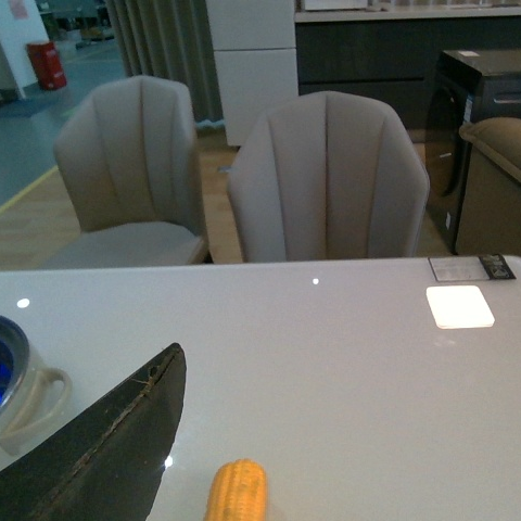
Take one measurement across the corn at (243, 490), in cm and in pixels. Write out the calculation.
Actual size ≈ 4.7 cm
Endpoints: (211, 490), (266, 490)
Apparent size = 266 − 211 = 55 px
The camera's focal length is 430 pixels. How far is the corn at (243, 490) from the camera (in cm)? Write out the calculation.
Distance from the camera = focal length × actual size / apparent size = 430 × 4.7 / 55 = 36.7 cm
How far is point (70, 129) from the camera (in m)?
1.308
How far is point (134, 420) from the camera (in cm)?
7.7
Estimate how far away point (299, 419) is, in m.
0.504
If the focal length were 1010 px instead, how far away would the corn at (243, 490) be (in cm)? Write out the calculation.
Distance from the camera = focal length × actual size / apparent size = 1010 × 4.7 / 55 = 86.3 cm
